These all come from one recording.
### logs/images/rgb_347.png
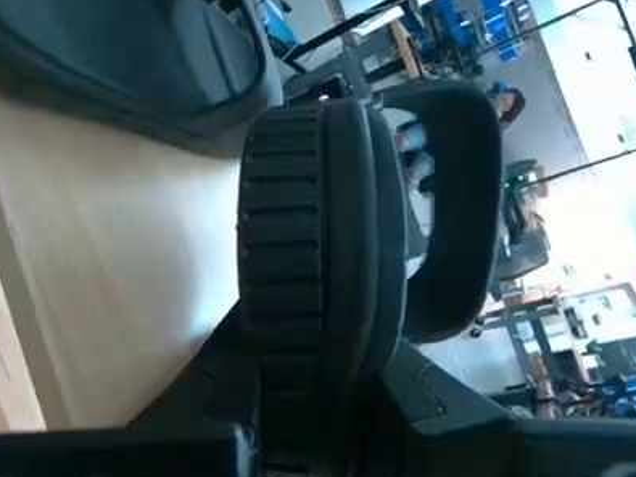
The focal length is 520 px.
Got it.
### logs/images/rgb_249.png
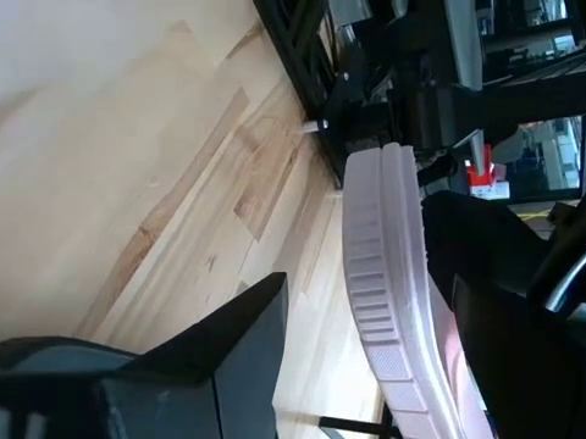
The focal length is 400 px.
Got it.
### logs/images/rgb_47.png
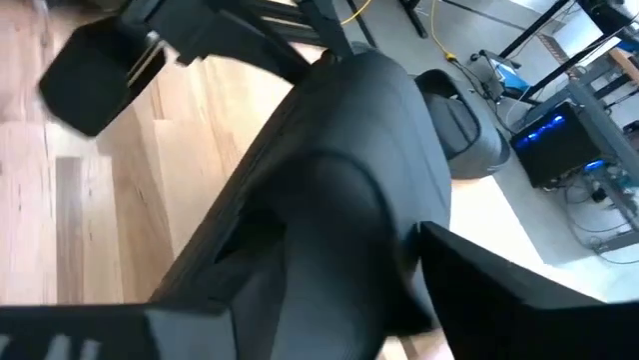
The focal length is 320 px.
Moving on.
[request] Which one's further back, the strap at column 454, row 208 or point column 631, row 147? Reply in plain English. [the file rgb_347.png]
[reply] point column 631, row 147
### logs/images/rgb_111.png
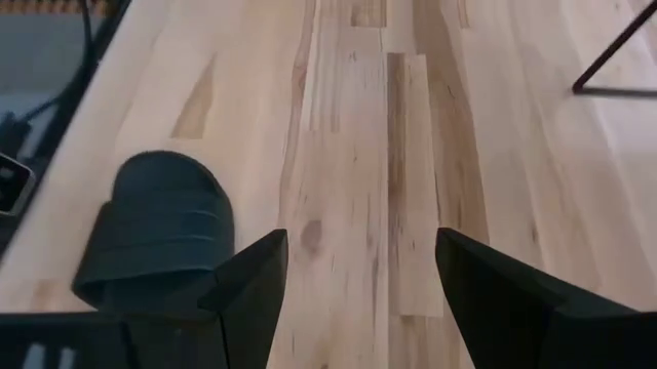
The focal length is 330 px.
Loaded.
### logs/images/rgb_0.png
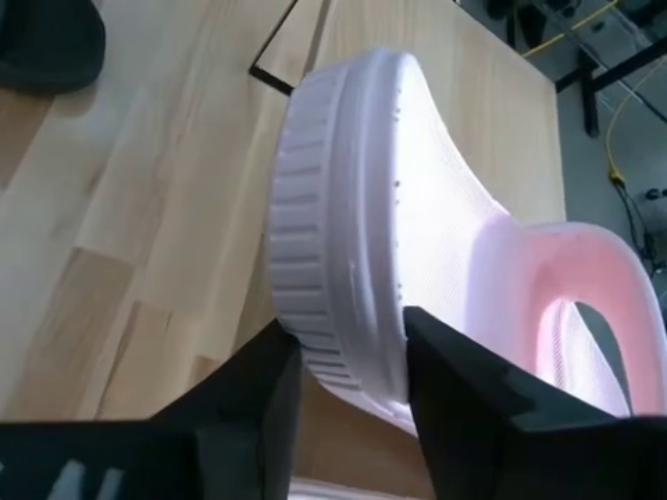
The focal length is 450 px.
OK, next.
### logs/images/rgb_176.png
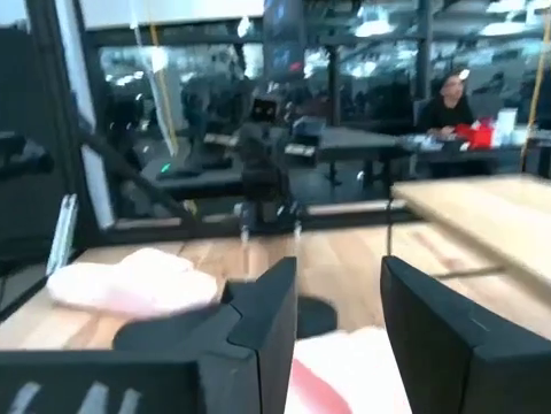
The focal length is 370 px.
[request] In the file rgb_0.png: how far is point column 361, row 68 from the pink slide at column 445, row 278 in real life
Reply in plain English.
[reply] About 8.3 cm, straight-line.
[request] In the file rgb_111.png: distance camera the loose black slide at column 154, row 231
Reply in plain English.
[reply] I'd say 22.7 cm.
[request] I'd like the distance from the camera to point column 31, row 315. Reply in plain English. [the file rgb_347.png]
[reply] Approximately 16.0 cm.
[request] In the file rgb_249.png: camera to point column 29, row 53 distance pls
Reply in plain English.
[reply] Depth: 21.6 cm.
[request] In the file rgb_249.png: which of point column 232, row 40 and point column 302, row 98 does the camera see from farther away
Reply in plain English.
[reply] Point column 302, row 98 is further.
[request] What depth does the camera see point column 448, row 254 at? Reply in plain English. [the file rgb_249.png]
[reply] 17.4 cm from the camera.
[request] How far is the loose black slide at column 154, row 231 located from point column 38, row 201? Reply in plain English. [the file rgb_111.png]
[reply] Around 15.6 cm.
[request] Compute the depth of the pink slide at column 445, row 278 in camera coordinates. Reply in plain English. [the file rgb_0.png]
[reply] The pink slide at column 445, row 278 sits about 15.5 cm away.
